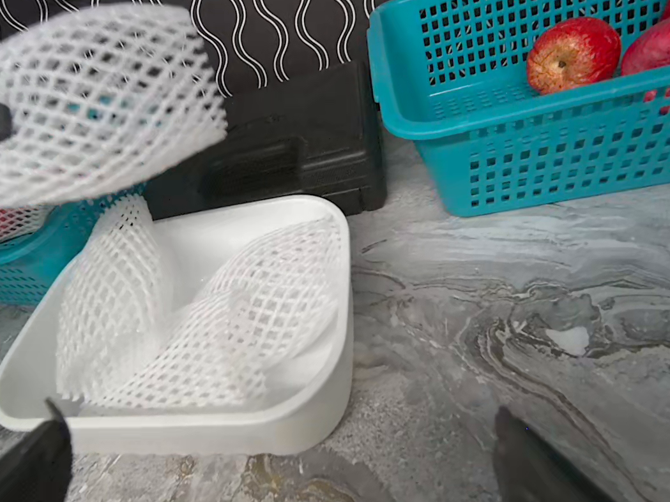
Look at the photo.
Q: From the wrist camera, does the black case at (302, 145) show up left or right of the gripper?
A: Should be right.
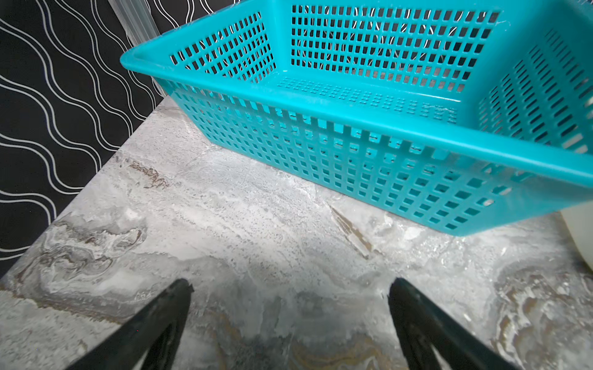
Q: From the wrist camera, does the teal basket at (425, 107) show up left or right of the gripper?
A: Should be right.
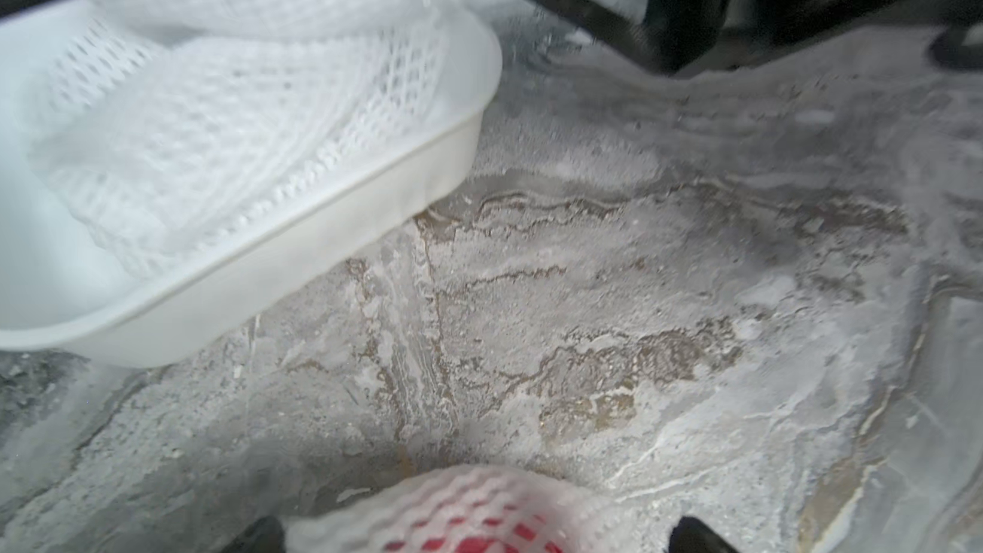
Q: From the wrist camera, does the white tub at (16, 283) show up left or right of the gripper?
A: Should be left.
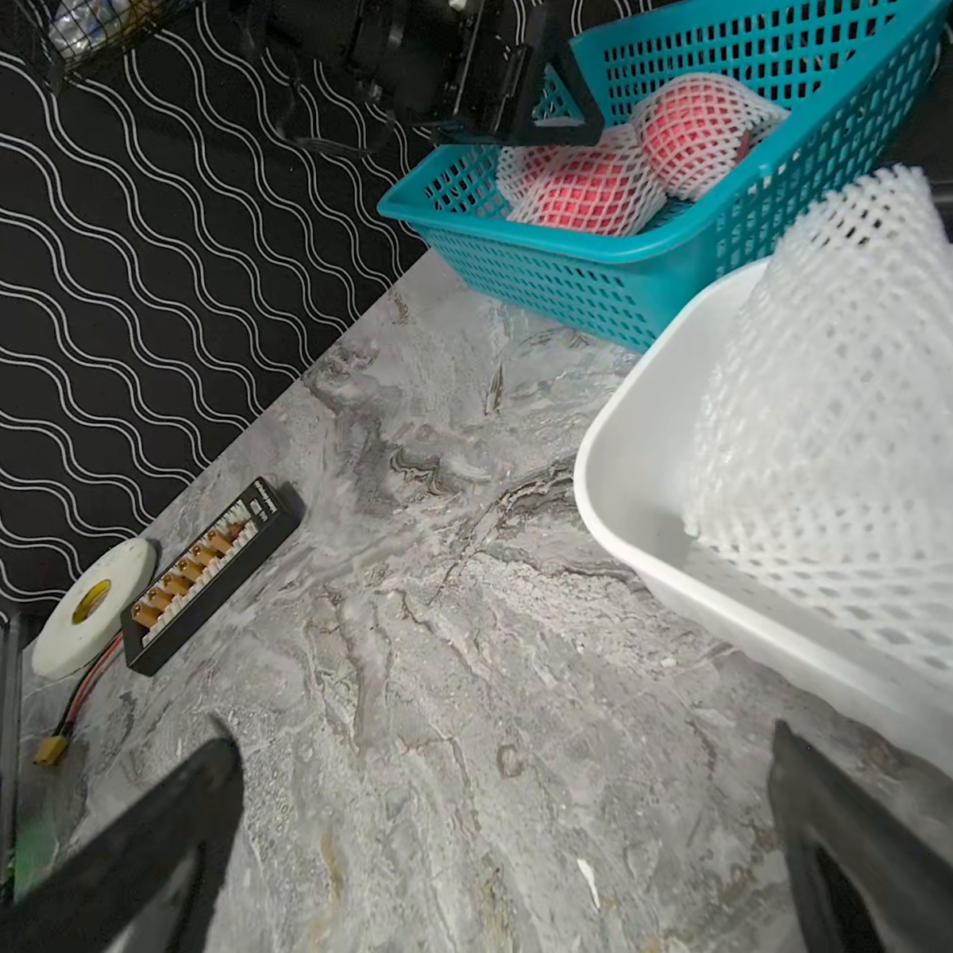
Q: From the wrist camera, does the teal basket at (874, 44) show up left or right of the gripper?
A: Should be right.
